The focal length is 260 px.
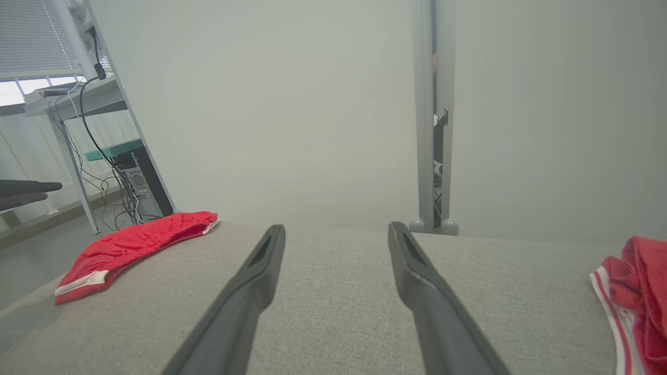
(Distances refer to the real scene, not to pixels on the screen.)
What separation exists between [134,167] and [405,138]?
1548 millimetres

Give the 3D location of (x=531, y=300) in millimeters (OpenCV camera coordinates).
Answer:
(179, 82, 226)

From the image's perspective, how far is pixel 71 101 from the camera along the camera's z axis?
105.4cm

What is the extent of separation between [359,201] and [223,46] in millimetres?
530

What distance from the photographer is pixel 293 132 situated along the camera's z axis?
0.681 m

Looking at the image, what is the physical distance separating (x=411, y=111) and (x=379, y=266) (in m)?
0.388

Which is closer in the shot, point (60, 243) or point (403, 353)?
point (403, 353)

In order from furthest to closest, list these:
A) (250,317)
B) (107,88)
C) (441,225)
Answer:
(107,88), (441,225), (250,317)

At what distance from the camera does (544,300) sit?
22.3 cm

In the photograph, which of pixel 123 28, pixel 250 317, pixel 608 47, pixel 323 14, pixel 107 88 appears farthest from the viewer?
pixel 107 88

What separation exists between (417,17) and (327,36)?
0.186m

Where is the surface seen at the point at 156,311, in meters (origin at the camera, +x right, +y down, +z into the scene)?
(-0.200, 0.117, 0.287)

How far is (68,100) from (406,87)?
139.4 centimetres

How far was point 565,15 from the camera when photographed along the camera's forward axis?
1.289ft

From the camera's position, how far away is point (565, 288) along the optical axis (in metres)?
0.233

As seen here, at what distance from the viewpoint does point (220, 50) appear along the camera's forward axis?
656mm

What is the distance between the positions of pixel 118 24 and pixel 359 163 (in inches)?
33.57

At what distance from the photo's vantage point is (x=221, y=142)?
795mm

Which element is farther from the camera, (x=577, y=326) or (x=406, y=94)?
(x=406, y=94)

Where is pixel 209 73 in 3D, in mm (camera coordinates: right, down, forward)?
(-340, -373, 700)

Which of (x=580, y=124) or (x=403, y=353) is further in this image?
(x=580, y=124)

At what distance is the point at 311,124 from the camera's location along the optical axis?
65.0cm

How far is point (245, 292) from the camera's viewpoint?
73 millimetres
